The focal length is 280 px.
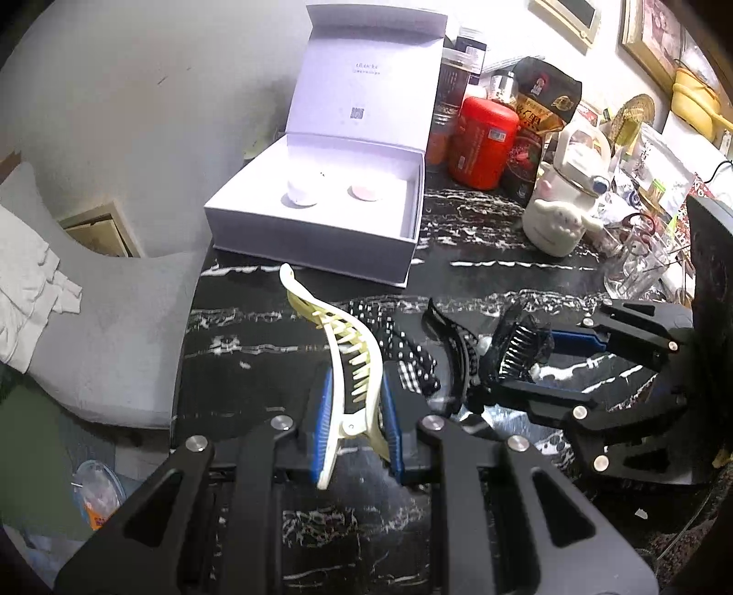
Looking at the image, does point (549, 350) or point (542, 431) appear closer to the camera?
point (549, 350)

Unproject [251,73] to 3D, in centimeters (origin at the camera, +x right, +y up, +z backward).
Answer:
(-21.6, 45.1, -41.4)

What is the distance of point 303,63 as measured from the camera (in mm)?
350

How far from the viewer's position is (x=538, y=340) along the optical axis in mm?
133

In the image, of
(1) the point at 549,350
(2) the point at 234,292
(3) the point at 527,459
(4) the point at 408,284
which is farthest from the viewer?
(4) the point at 408,284

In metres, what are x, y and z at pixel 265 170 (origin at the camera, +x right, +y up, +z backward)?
(-0.133, 0.179, -0.367)

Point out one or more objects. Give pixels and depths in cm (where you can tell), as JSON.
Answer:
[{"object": "black marble table", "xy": [256, 357], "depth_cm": 22.5}, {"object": "glass", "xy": [632, 265]}, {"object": "black clip", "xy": [458, 352], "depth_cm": 23.7}, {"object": "grey chair", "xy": [91, 329]}, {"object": "white teapot-shaped bottle", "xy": [563, 210], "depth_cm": 27.3}, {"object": "red canister", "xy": [481, 137], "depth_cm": 36.9}]

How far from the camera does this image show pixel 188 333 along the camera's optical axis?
0.758ft

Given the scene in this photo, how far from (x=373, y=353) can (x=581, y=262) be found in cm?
43.9

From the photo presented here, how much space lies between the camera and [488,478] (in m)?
0.064

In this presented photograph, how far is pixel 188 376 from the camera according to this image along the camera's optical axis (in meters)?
0.205

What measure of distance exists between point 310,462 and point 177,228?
0.826 m

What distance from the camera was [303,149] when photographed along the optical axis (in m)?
0.414

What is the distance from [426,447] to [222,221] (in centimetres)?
28.4

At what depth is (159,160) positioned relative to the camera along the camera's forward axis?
20.09 inches

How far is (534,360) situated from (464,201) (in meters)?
0.343

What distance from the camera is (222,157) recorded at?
552 millimetres

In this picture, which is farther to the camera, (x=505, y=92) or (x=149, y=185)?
(x=149, y=185)
